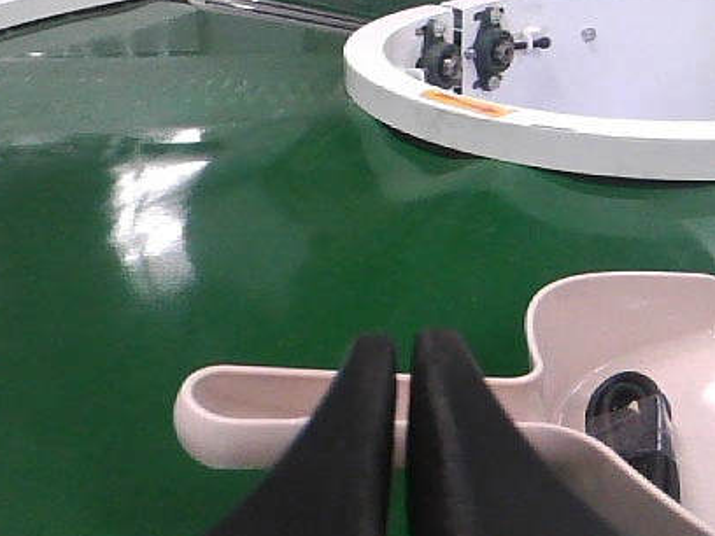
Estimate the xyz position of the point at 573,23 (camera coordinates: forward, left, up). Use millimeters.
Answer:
(1106, -285, 323)

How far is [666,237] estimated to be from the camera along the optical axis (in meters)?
0.54

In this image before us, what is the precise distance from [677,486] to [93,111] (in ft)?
2.12

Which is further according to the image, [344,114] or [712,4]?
[712,4]

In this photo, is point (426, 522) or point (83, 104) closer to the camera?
point (426, 522)

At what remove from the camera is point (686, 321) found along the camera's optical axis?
1.400 feet

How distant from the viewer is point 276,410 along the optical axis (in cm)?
27.4

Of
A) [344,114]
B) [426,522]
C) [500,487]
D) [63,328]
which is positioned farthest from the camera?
[344,114]

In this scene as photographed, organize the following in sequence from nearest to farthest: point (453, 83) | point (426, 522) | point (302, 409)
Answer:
point (426, 522) → point (302, 409) → point (453, 83)

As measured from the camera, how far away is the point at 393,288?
1.619ft

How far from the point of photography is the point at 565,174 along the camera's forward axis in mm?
628

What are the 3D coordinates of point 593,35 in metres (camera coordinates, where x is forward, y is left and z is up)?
(1.116, -0.314, 0.309)

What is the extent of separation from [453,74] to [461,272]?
1.777 feet

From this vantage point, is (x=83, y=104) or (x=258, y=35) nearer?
(x=83, y=104)

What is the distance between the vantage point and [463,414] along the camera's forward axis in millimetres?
94

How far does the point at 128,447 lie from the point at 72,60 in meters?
0.70

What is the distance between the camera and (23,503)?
1.171 feet

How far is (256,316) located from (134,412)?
90mm

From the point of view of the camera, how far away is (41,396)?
1.370 feet

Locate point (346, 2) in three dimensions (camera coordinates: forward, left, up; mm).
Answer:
(1283, 19, 403)

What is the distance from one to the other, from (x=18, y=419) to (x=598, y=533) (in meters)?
0.37

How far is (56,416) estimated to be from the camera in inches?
15.89

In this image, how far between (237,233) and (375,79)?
0.24m
